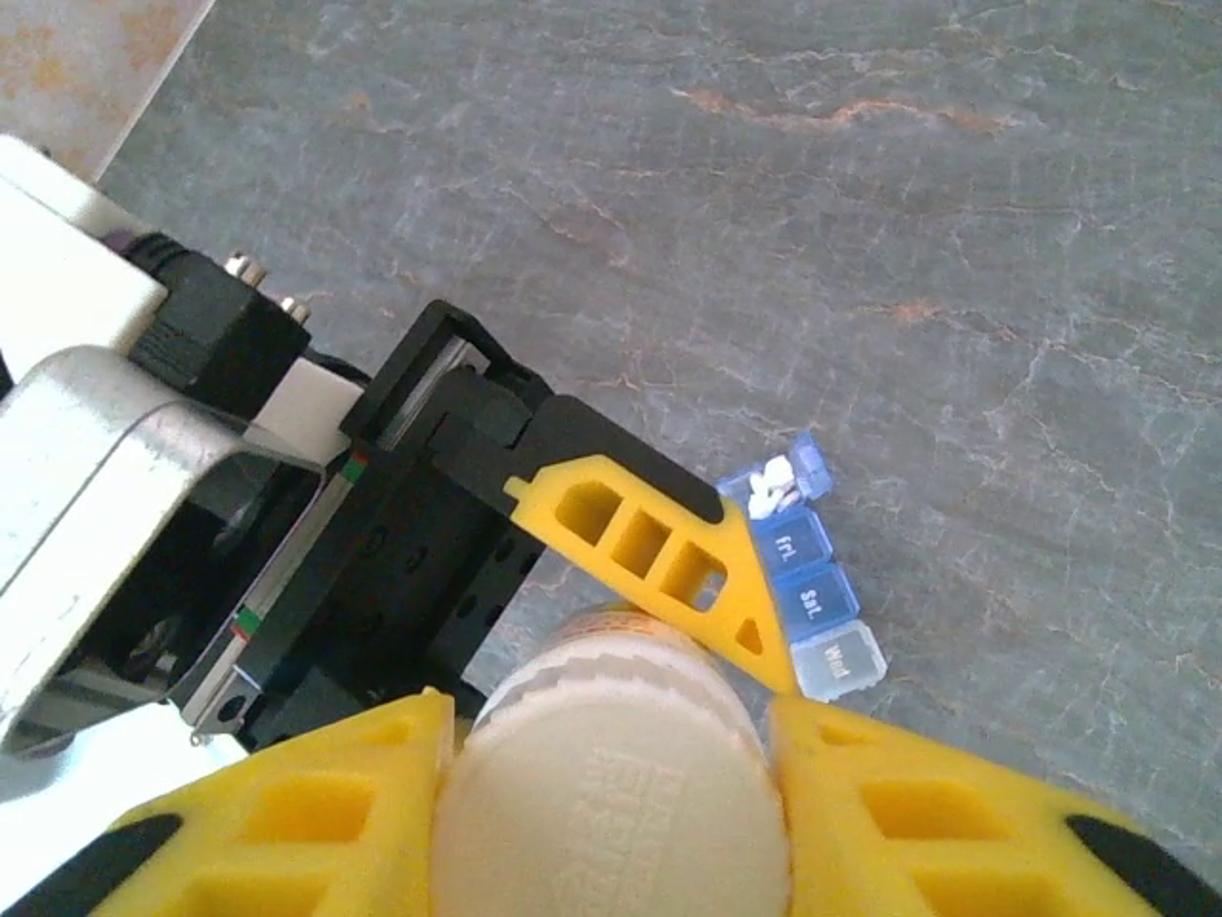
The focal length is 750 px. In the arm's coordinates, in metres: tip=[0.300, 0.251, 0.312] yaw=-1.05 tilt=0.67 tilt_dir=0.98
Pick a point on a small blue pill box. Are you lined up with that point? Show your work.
Small blue pill box: at (814, 593)
Spot straight below the gripper: (621, 733)
Error right in the image ≈ 0.001 m
Error up in the image ≈ 0.004 m
Image right, in the arm's axes = (cos(yaw), sin(yaw)) = (cos(-1.05), sin(-1.05)) = (0.498, -0.867)
Image up, in the arm's axes = (-sin(yaw), cos(yaw)) = (0.867, 0.498)
Move = error right · image right + error up · image up = 0.001 · (0.498, -0.867) + 0.004 · (0.867, 0.498) = (0.004, 0.001) m
New position = tip + move = (0.300, 0.251) + (0.004, 0.001) = (0.304, 0.252) m
Distance to move = √(0.004² + 0.001²) = 0.004 m
Lined up (within 0.02 m)? 0.004 < 0.02, so yes
